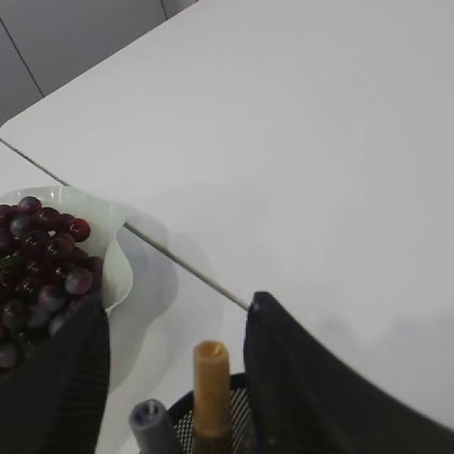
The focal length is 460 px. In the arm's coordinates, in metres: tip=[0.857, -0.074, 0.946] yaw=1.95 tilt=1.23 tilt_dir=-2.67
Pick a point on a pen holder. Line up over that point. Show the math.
Pen holder: at (182, 411)
Spot straight below the gripper: (214, 393)
Error right in the picture ≈ -0.015 m
Error up in the picture ≈ 0.002 m
Picture right, in the arm's axes = (cos(yaw), sin(yaw)) = (cos(1.95), sin(1.95)) = (-0.370, 0.929)
Picture up, in the arm's axes = (-sin(yaw), cos(yaw)) = (-0.929, -0.370)
Move = error right · picture right + error up · picture up = -0.015 · (-0.370, 0.929) + 0.002 · (-0.929, -0.370) = (0.004, -0.015) m
New position = tip + move = (0.857, -0.074) + (0.004, -0.015) = (0.861, -0.089) m
Distance to move = √(0.004² + (-0.015)²) = 0.016 m
Lined up before moving (within 0.02 m)? 0.016 < 0.02, so yes
